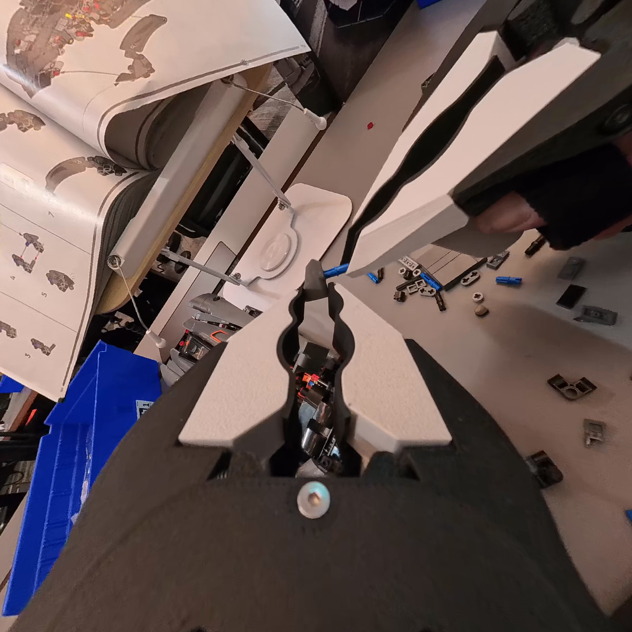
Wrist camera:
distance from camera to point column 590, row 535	141 millimeters.
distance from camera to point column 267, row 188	495 millimeters.
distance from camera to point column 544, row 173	80 millimeters.
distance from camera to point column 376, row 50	418 millimeters.
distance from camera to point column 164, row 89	191 millimeters.
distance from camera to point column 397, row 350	90 millimeters.
